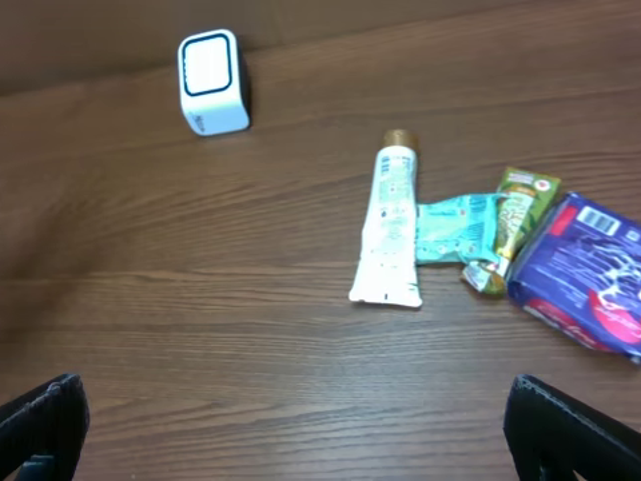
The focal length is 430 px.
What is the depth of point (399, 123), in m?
0.579
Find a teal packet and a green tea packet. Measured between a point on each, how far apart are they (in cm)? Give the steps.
Teal packet: pixel (456, 221), depth ≈ 47.2 cm
Green tea packet: pixel (528, 189), depth ≈ 44.4 cm
Gap across the image ≈ 7.2 cm
Depth gap = 47.2 - 44.4 = 2.8 cm
Distance = √(gap across the image² + depth gap²) = √(7.2² + 2.8²) = 7.7 cm
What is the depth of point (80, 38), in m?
0.717
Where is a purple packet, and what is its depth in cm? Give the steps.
Location: (605, 278)
Edge pixels: (571, 336), (637, 224)
Size in pixels = √((637 - 571)² + (336 - 224)²) = 130 px
Physical size ≈ 12.0 cm
Distance from the camera = focal length × physical size / size in pixels = 430 × 12.0 / 130 = 39.7 cm
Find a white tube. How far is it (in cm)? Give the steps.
Location: (385, 279)
Edge pixels: (384, 304), (401, 130)
Size in pixels = √((401 - 384)² + (304 - 130)²) = 175 px
Physical size ≈ 20.9 cm
Distance from the camera = focal length × physical size / size in pixels = 430 × 20.9 / 175 = 51.4 cm
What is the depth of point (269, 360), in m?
0.497
